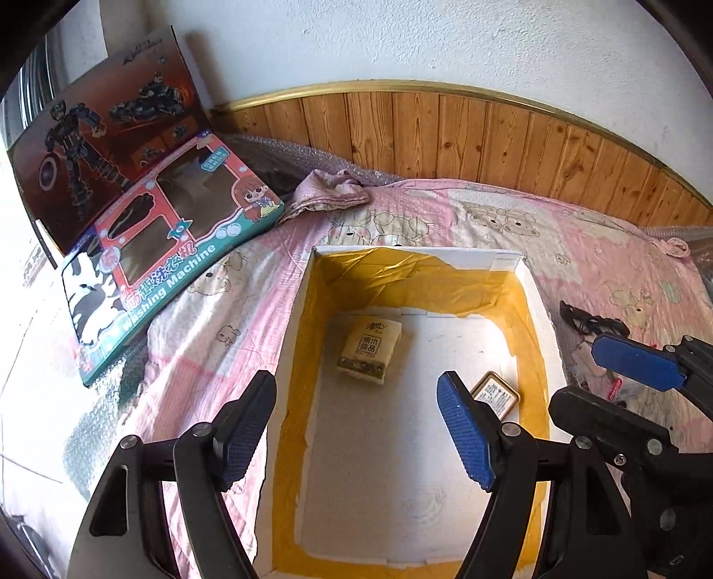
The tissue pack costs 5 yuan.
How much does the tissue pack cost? 5 yuan
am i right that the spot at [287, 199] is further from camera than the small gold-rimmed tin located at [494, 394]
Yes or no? yes
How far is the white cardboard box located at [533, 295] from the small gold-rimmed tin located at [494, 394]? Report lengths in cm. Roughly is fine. 10 centimeters
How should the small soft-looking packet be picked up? Grip it gently by its sides so that it doesn't get crushed or torn.
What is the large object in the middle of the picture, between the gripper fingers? It is an open white box with brownish-yellow tape around its inner edges.
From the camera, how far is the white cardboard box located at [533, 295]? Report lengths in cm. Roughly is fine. 22 centimeters
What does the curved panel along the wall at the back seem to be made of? Wooden boards
